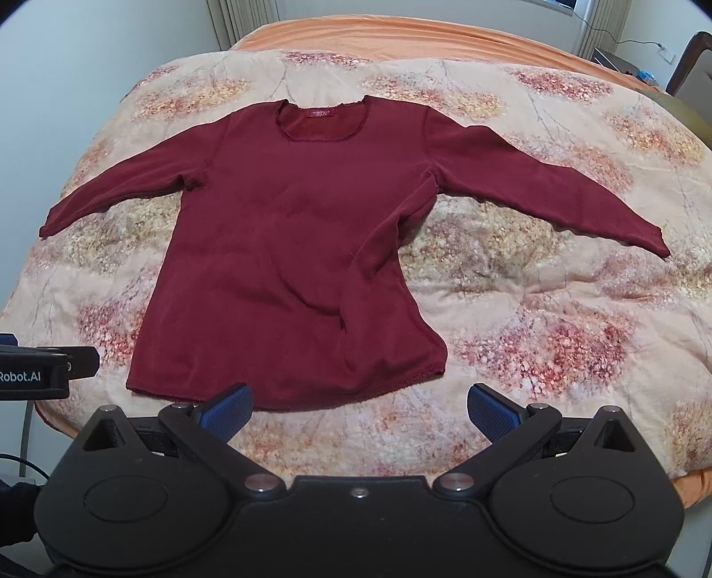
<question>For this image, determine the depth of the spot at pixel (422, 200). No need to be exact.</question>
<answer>41 cm</answer>
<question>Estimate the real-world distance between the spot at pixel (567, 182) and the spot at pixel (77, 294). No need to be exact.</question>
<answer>82 cm</answer>
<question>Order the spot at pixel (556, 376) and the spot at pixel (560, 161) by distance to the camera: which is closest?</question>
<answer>the spot at pixel (556, 376)</answer>
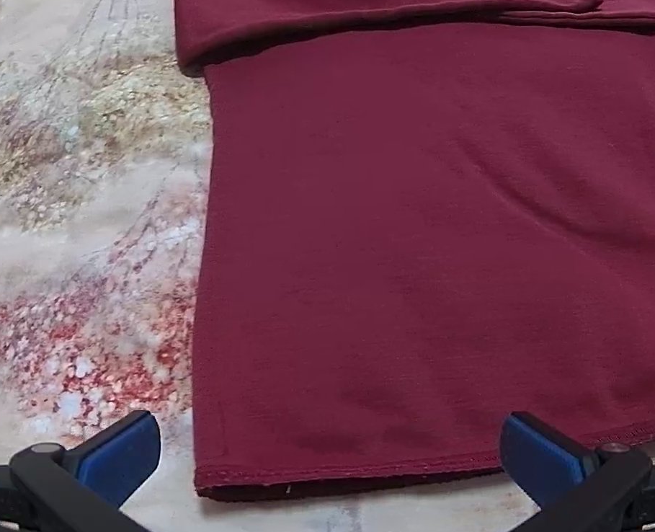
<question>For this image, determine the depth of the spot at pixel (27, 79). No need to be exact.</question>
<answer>41 cm</answer>
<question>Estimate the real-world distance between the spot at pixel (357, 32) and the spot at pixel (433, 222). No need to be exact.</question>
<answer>19 cm</answer>
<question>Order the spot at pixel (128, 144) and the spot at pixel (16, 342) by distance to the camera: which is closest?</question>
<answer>the spot at pixel (16, 342)</answer>
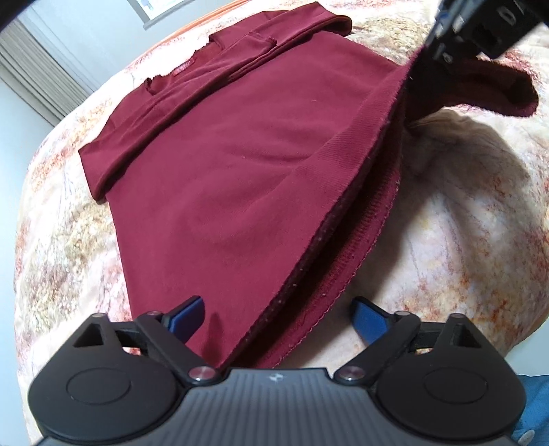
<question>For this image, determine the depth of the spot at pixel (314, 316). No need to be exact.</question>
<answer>12 cm</answer>
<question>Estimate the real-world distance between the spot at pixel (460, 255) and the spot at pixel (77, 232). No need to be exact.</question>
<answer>45 cm</answer>
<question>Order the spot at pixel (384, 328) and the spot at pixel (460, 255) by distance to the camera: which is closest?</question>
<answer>the spot at pixel (384, 328)</answer>
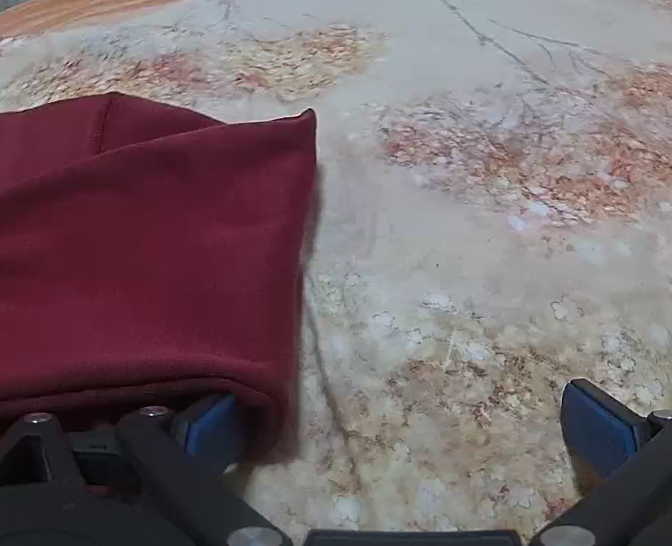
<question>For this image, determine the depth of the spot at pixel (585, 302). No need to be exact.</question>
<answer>18 cm</answer>
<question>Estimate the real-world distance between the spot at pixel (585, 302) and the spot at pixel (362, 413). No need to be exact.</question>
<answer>9 cm</answer>
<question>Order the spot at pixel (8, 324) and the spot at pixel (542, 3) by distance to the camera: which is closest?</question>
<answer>the spot at pixel (8, 324)</answer>
